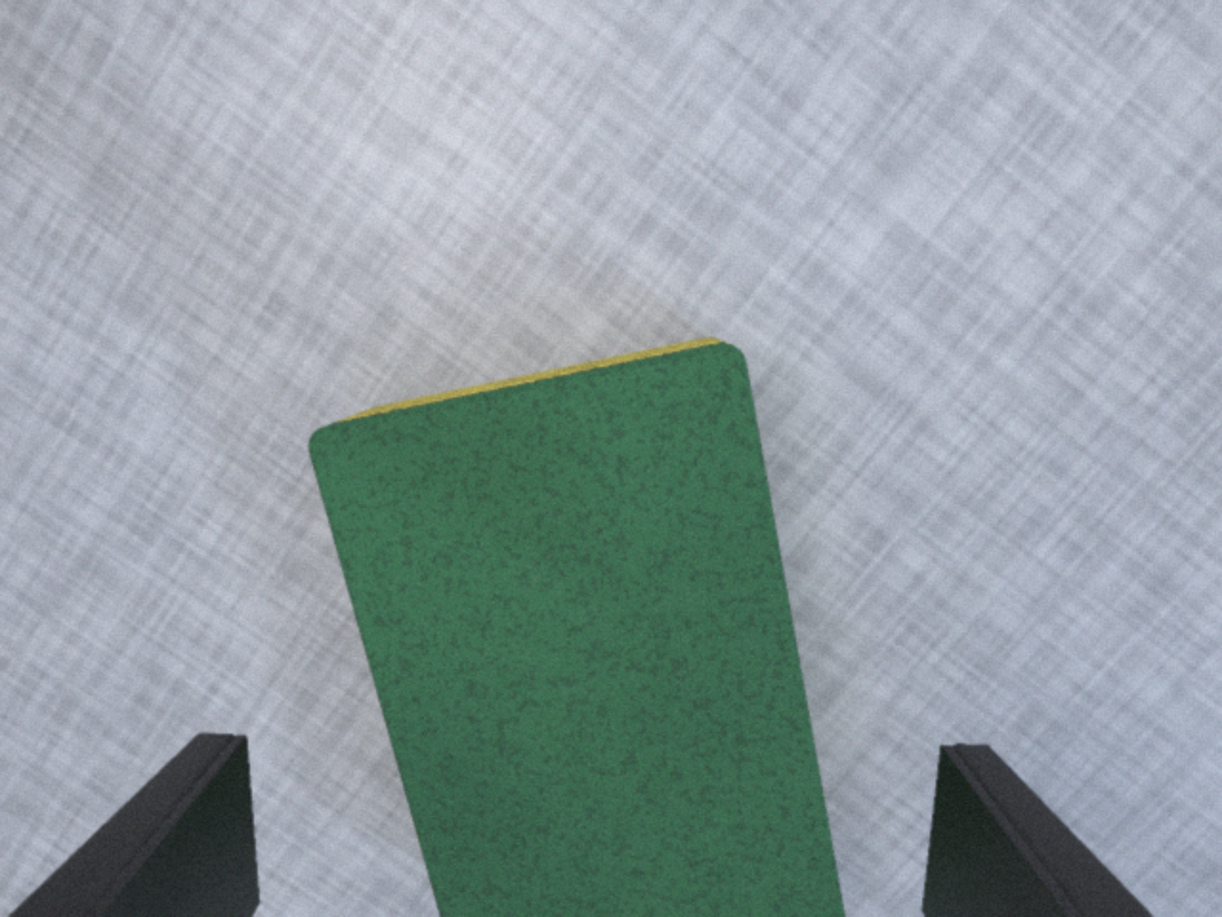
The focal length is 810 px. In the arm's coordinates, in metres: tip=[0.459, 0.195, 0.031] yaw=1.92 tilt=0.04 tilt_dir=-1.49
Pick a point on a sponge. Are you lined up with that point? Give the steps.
Sponge: at (587, 640)
Where the gripper would land: (606, 676)
Error right in the image ≈ -0.003 m
Error up in the image ≈ 0.005 m
Image right, in the arm's axes = (cos(yaw), sin(yaw)) = (cos(1.92), sin(1.92)) = (-0.342, 0.940)
Image up, in the arm's axes = (-sin(yaw), cos(yaw)) = (-0.940, -0.342)
Move = error right × image right + error up × image up = -0.003 × (-0.342, 0.940) + 0.005 × (-0.940, -0.342) = (-0.004, -0.005) m
Goal = tip + move = (0.459, 0.195) + (-0.004, -0.005) = (0.455, 0.190) m
Distance to move = √((-0.004)² + (-0.005)²) = 0.006 m
Lined up (within 0.02 m)? 0.006 < 0.02, so yes
